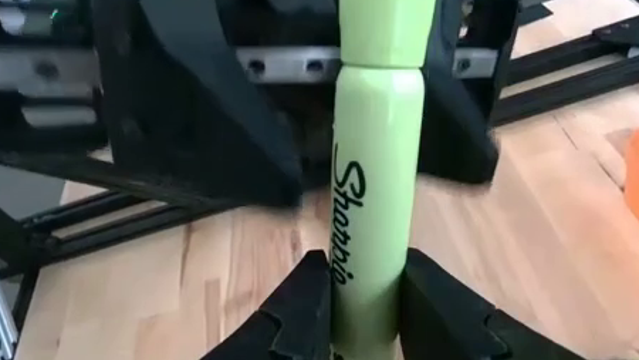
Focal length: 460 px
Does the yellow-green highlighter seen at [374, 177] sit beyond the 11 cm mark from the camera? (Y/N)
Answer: N
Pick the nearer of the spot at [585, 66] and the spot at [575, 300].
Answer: spot at [575, 300]
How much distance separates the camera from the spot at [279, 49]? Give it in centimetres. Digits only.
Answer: 15.4
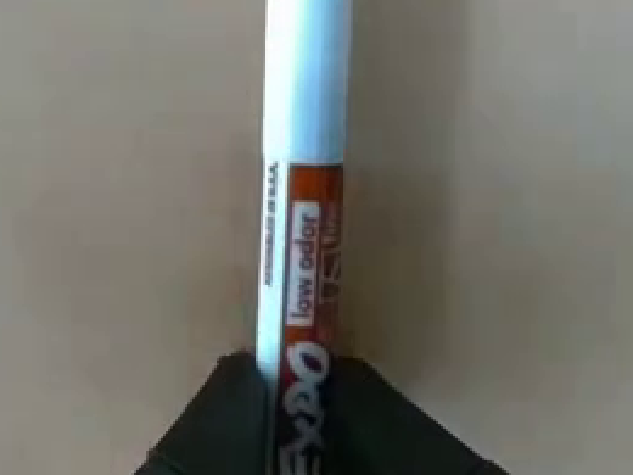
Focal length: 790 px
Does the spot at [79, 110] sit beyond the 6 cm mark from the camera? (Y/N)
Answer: Y
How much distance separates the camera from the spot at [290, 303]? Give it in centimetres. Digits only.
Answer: 9.5
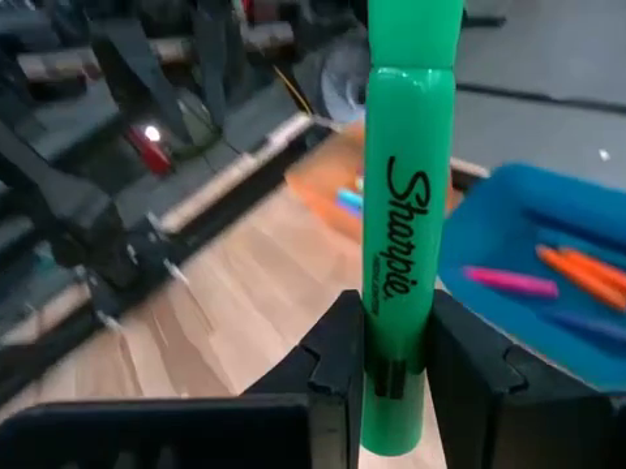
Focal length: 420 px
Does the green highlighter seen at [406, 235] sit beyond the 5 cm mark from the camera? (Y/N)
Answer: Y
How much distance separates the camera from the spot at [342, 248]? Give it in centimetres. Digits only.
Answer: 50.2
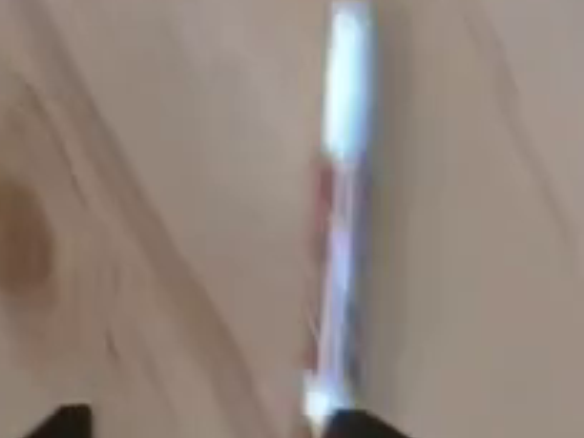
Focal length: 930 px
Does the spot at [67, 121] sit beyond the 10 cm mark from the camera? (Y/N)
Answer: Y
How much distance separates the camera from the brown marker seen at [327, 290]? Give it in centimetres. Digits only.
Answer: 21.5
